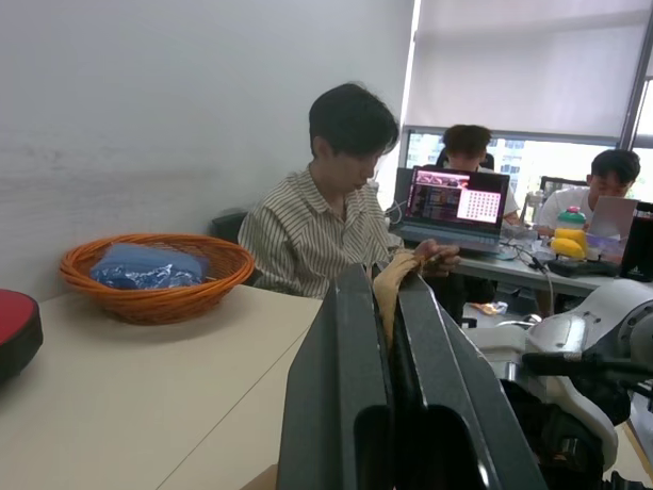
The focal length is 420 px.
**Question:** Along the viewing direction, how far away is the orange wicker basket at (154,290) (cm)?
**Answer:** 58.6 cm

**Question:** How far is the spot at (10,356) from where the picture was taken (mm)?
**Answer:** 397 mm

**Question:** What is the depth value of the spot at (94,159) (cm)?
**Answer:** 71.9 cm

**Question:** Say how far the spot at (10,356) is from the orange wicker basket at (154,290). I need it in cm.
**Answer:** 20.3 cm

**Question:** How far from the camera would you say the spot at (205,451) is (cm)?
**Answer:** 38.6 cm

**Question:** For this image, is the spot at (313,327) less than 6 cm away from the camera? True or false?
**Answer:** False

